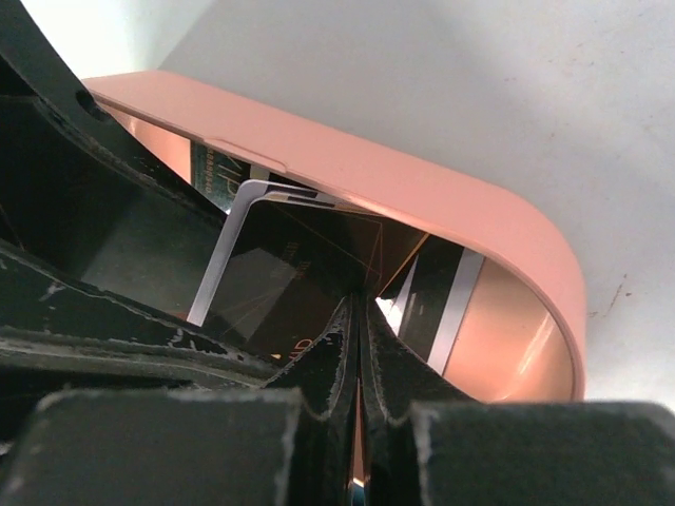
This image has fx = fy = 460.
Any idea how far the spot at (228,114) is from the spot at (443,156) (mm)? A string stretched from the spot at (228,114) to the spot at (443,156) would measure 64mm.
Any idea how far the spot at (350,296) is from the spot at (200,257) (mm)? A string stretched from the spot at (350,296) to the spot at (200,257) would measure 45mm.
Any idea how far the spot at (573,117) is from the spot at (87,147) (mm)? A string stretched from the spot at (573,117) to the spot at (87,147) would measure 118mm.
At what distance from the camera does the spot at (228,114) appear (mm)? The z-distance from the camera to the spot at (228,114) is 135mm.
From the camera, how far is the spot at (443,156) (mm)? The depth at the spot at (443,156) is 134mm.
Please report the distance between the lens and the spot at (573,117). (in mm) The distance between the lens and the spot at (573,117) is 112mm.
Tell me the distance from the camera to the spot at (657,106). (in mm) The distance between the lens and the spot at (657,106) is 103mm.
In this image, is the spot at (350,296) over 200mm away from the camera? no
